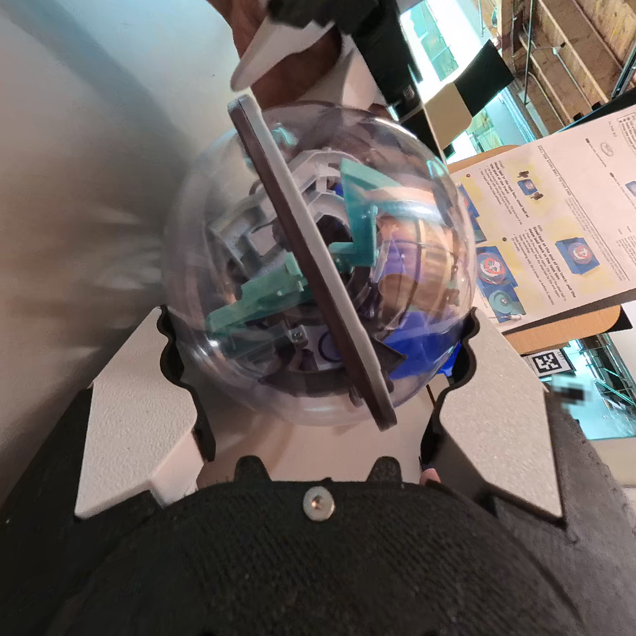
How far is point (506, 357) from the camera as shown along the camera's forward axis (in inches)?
3.51

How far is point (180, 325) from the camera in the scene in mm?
105

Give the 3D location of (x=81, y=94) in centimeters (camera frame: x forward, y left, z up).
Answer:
(16.7, 14.8, 14.0)

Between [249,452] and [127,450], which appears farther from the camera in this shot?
[249,452]

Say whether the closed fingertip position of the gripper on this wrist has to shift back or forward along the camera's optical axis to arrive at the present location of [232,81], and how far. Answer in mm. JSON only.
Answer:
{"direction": "back", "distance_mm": 43}

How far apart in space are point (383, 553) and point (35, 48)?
0.284m

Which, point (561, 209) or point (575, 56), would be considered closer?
point (561, 209)

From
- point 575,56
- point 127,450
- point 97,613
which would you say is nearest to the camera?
point 97,613

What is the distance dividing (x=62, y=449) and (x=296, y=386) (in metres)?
0.062

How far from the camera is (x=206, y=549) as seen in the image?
44mm

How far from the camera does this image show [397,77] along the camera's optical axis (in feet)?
0.501

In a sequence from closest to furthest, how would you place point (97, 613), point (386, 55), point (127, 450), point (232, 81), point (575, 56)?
point (97, 613) → point (127, 450) → point (232, 81) → point (386, 55) → point (575, 56)

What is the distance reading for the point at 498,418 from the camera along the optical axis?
0.229ft

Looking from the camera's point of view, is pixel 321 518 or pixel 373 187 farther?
pixel 373 187

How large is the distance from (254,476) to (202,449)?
22mm

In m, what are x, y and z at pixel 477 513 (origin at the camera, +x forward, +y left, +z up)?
(0.049, -0.029, -0.036)

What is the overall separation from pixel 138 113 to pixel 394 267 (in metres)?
0.232

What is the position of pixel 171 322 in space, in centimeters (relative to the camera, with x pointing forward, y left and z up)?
(11.4, 6.2, -0.2)

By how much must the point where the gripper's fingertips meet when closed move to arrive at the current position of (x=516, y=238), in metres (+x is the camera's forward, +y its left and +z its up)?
(0.274, -0.318, 0.114)

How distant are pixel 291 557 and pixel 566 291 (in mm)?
526

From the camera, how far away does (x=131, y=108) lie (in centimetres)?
19.3

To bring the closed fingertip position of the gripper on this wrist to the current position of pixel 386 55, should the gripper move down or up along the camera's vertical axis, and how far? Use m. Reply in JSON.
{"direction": "up", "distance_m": 0.127}

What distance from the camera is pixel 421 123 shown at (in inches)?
6.37

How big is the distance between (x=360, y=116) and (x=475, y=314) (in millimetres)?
92

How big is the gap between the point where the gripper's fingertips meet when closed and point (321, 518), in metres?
0.115

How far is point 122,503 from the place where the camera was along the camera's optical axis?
5.3 cm

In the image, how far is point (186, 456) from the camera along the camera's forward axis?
2.55 inches
